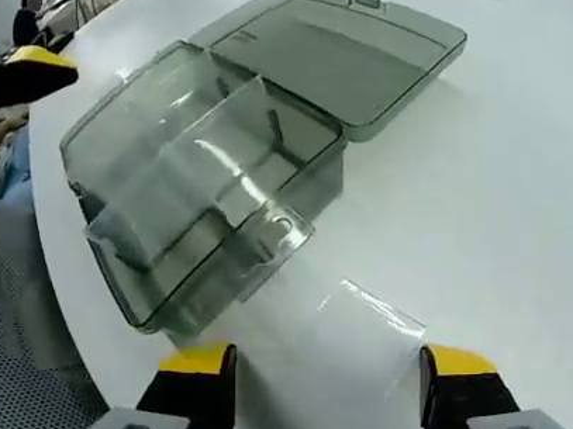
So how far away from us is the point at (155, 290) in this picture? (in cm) Depth: 15.0 centimetres.
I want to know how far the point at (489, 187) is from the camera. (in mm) It's roughly 140 millimetres from the lens.
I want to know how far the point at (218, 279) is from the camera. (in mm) Roughly 114 millimetres from the viewpoint.
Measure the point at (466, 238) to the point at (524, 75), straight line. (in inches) Somewhere around 7.1 inches.
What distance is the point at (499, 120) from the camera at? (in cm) That's 15.8 centimetres.
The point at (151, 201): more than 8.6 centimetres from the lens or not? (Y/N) Y.
